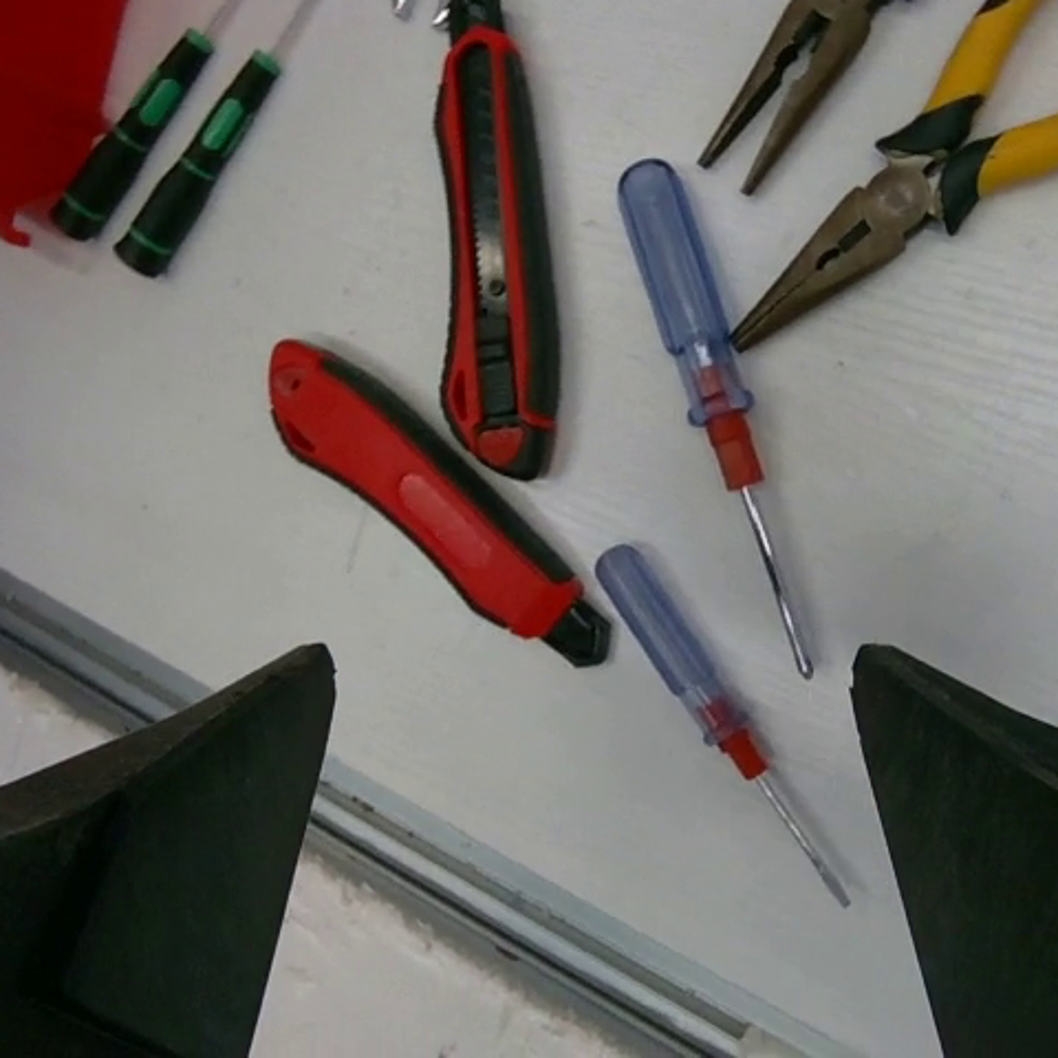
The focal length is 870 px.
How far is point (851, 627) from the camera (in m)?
0.261
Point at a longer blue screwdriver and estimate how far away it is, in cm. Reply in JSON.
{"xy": [704, 375], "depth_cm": 25.7}
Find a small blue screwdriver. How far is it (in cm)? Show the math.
Location: (691, 662)
Edges: (609, 549), (839, 899)
Size in the image = √((839 − 609)² + (899 − 549)²) = 419 px
Physical size ≈ 12.9 cm
Depth = focal length × physical size ÷ size in the image = 870 × 12.9 ÷ 419 = 26.8 cm
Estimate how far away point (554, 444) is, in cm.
29.3
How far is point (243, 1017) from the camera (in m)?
0.112
